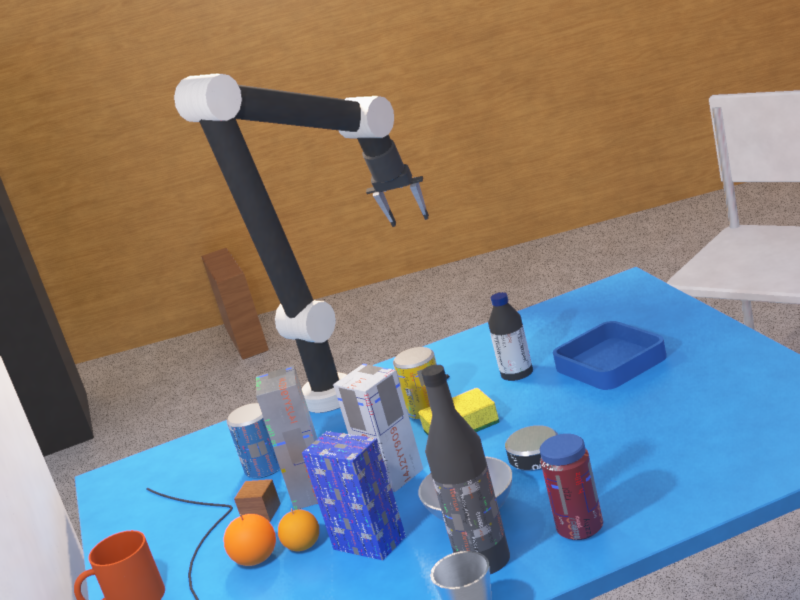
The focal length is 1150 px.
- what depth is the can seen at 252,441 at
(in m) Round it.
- It's 1.9 m away.
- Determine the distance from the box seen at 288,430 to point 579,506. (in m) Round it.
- I'd say 0.5 m.
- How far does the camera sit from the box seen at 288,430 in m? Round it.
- The depth is 1.8 m.
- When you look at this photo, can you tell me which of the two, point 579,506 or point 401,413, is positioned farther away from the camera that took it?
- Point 401,413 is the farther one.
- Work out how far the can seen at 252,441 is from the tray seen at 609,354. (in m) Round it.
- About 0.6 m apart.
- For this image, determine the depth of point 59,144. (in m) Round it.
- The camera is 4.6 m from point 59,144.
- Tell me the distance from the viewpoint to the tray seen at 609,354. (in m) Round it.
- The depth is 2.1 m.
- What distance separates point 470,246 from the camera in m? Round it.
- Maybe 4.9 m.
